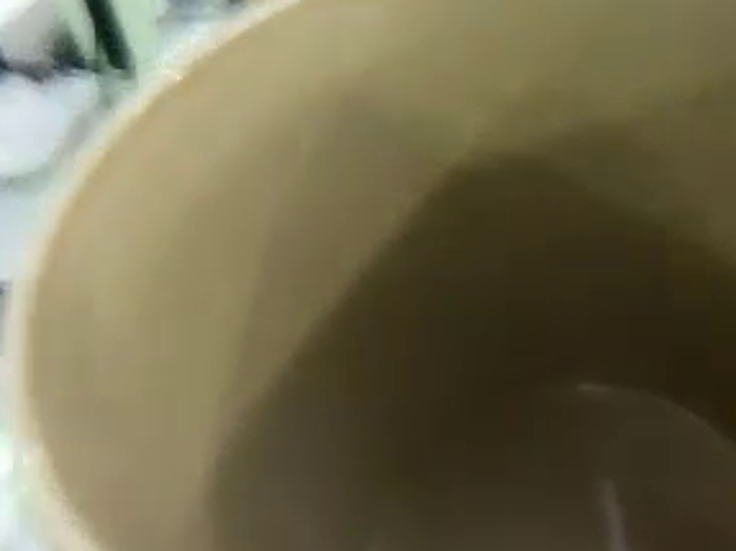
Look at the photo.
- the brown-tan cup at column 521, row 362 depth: 15 centimetres
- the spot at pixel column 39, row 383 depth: 8 centimetres
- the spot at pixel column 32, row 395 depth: 8 centimetres
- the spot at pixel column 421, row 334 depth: 14 centimetres
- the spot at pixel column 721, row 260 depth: 12 centimetres
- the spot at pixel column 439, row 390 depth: 15 centimetres
